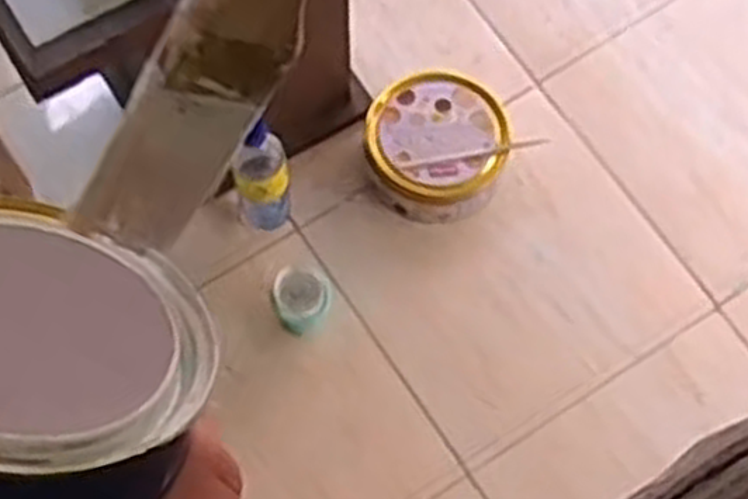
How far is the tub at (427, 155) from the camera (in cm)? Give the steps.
Opposite edges: (361, 144), (512, 144)
Physical span ≈ 19.4 cm
Span in the image = 512 - 361 = 151 px
Focal length ≈ 1070 px
Depth = focal length * physical span / span in the image = 1070 * 19.4 / 151 = 137.5 cm
